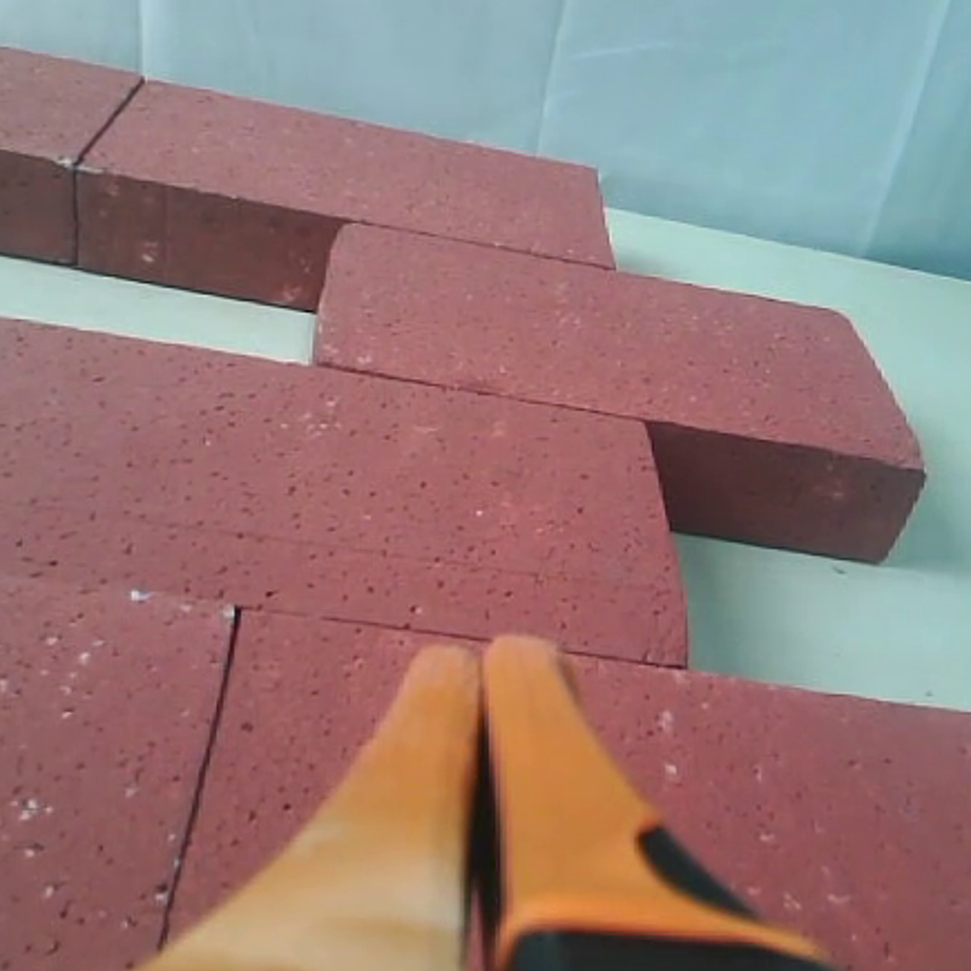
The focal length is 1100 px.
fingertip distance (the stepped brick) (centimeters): 32.2
